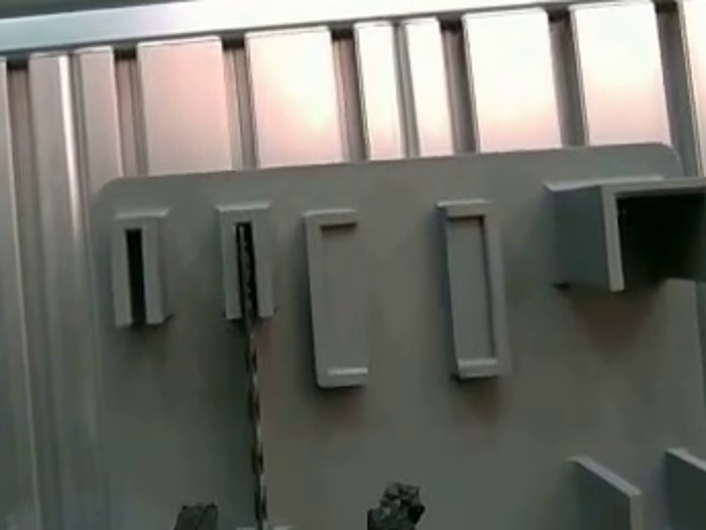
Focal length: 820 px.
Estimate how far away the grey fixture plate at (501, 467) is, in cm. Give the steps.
Real size ≈ 20.9 cm
Edges: (103, 428), (703, 396)
Apparent size = √((703 − 103)² + (428 − 396)²) = 601 px
Depth = focal length × real size ÷ apparent size = 820 × 20.9 ÷ 601 = 28.5 cm
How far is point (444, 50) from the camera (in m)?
0.298
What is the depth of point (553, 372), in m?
0.282
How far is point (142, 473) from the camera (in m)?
0.281
